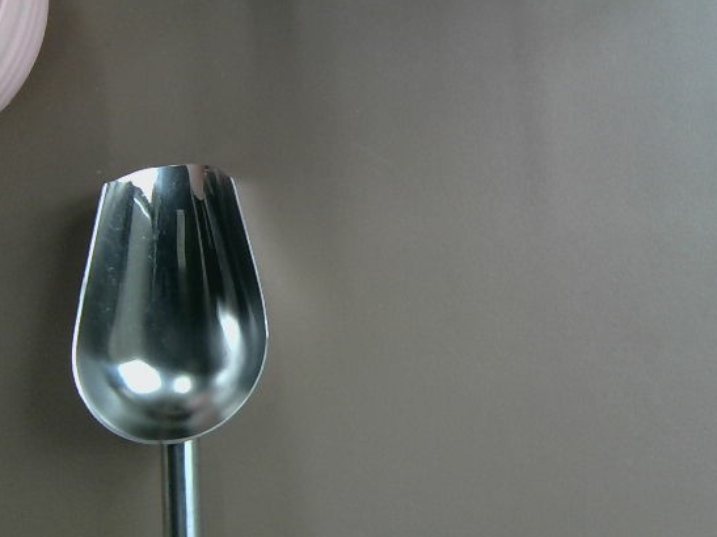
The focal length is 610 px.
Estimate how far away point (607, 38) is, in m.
0.370
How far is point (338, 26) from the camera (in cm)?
36.0
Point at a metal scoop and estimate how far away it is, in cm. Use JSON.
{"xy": [171, 330], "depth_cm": 32.5}
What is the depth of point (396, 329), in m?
0.360
